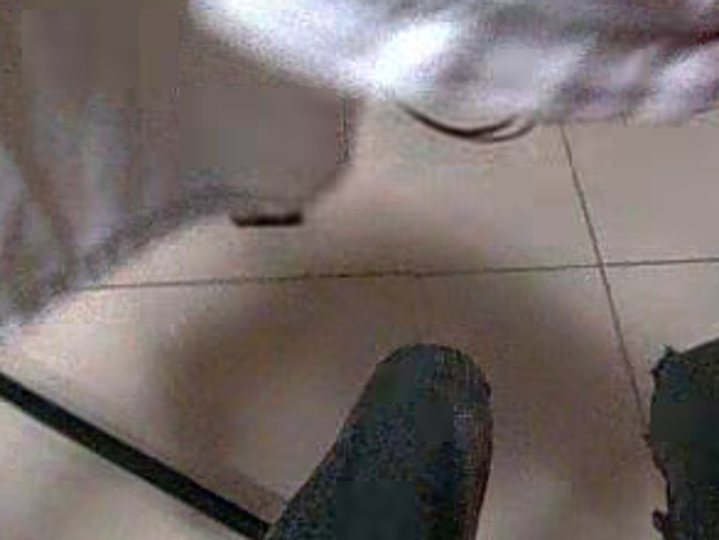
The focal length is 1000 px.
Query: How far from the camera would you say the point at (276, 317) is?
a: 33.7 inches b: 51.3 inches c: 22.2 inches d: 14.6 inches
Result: a
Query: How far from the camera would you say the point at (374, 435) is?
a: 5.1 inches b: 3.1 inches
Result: b
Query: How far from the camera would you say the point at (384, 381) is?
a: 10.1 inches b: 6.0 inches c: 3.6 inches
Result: c
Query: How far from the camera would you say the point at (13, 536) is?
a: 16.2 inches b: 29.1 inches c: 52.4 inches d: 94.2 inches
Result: b
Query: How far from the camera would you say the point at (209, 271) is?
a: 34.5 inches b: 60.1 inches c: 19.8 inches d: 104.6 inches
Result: a
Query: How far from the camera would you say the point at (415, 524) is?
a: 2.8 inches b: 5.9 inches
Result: a
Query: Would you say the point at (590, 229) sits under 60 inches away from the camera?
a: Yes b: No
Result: a
